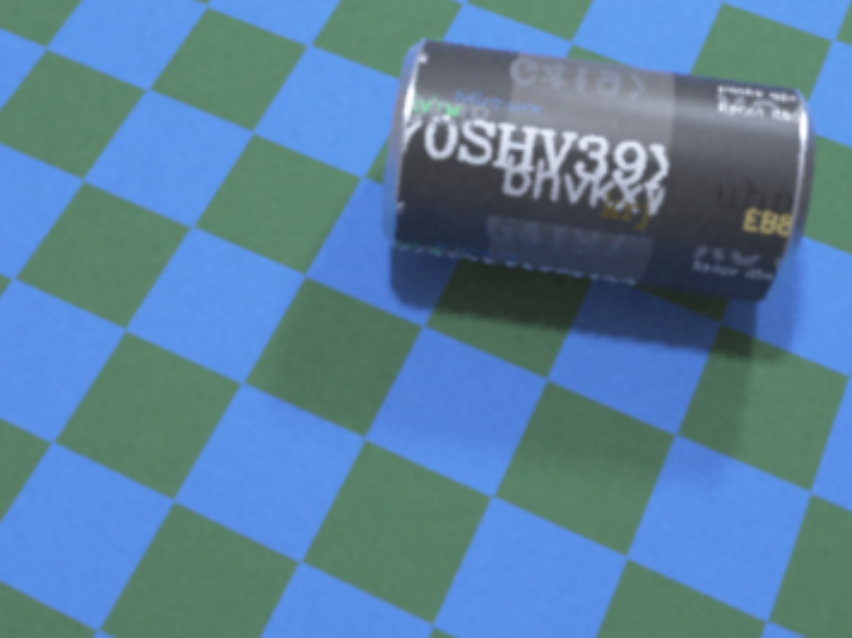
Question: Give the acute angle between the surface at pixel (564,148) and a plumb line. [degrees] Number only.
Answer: 65

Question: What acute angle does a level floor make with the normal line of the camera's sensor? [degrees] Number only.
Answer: 63

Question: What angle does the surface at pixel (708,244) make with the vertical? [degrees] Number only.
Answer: 25

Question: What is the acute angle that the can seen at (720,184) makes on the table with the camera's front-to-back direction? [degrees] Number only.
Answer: 84

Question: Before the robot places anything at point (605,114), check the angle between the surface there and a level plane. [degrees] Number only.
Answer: 5

